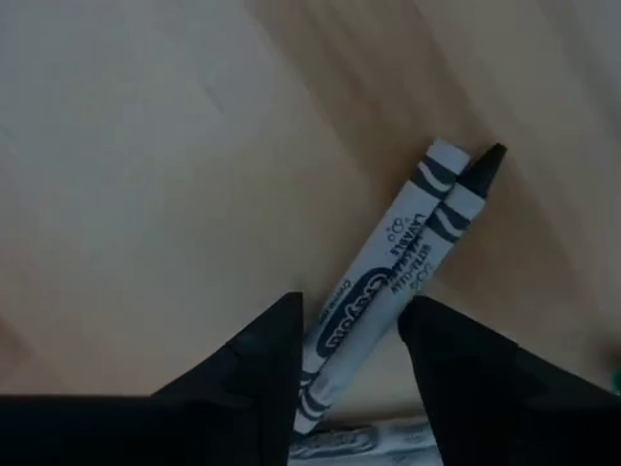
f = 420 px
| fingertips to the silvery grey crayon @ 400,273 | 0.017 m. |
